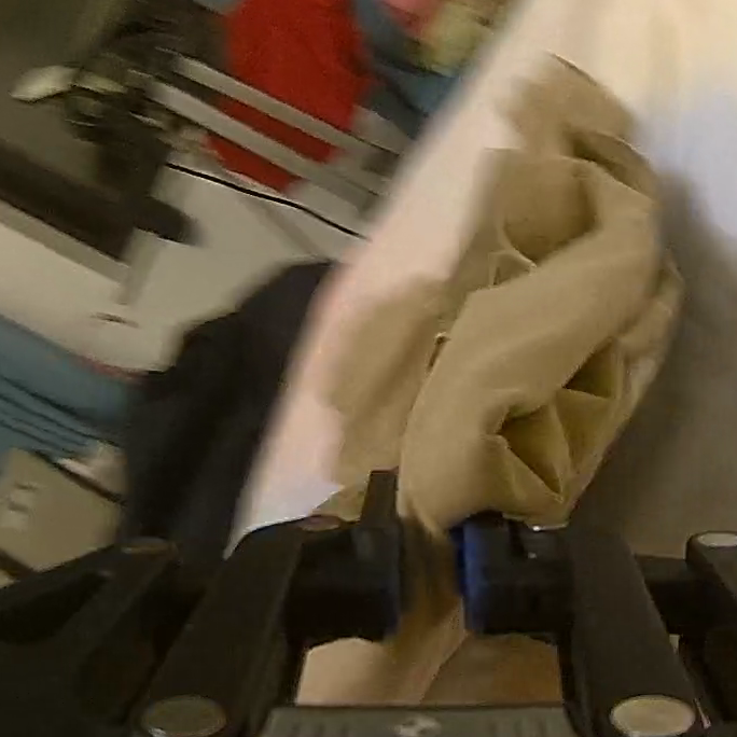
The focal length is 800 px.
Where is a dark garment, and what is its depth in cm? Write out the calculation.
Pixel: (200, 414)
Opposite edges: (152, 375), (268, 417)
Apparent size = sqrt((268 - 152)^2 + (417 - 375)^2) = 123 px
Actual size: about 11.3 cm
Depth = focal length * actual size / apparent size = 800 * 11.3 / 123 = 73.5 cm
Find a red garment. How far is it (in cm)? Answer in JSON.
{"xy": [296, 44], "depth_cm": 127.9}
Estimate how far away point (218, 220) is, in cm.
182.5
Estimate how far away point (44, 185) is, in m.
1.879
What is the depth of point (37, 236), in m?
1.830
